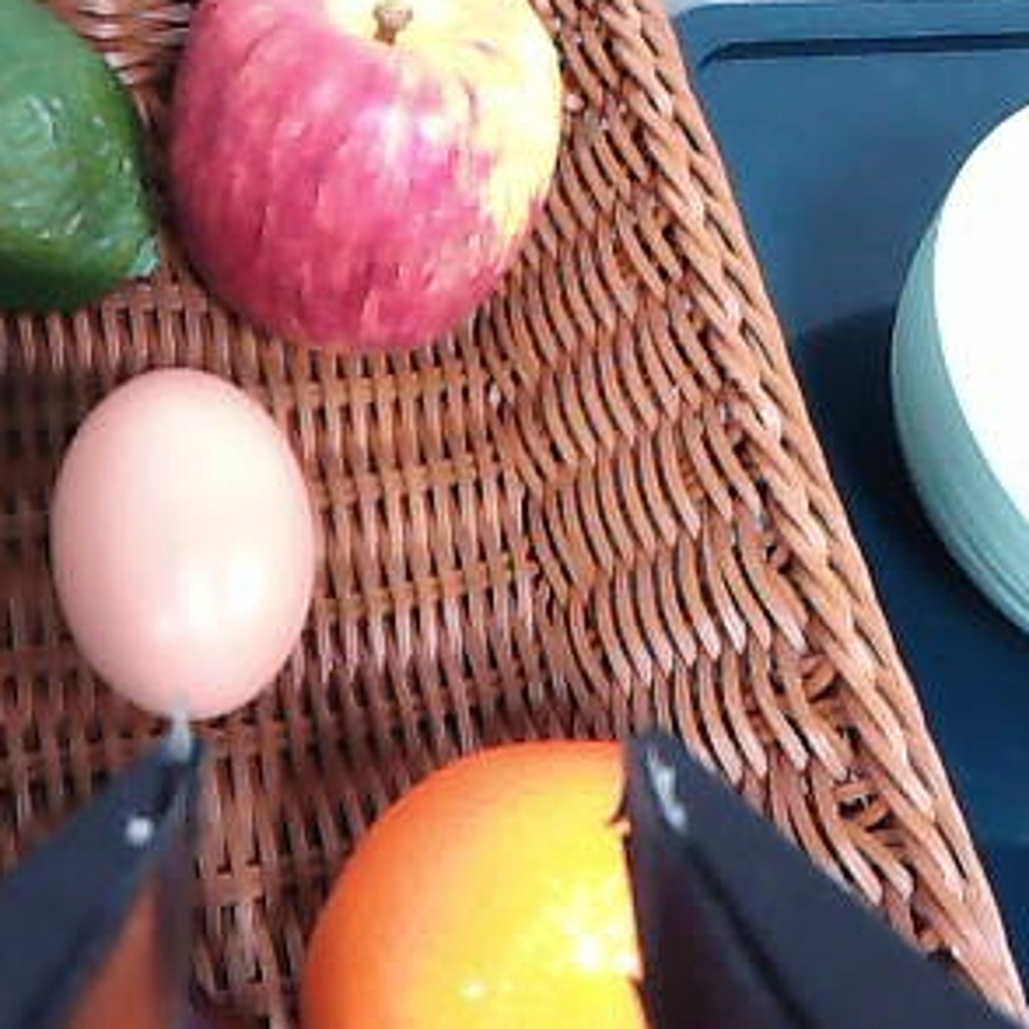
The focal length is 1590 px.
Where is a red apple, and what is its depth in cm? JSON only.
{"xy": [365, 124], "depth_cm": 26.1}
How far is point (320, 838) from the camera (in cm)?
27.9
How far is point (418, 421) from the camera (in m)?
0.320
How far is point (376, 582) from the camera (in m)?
0.302
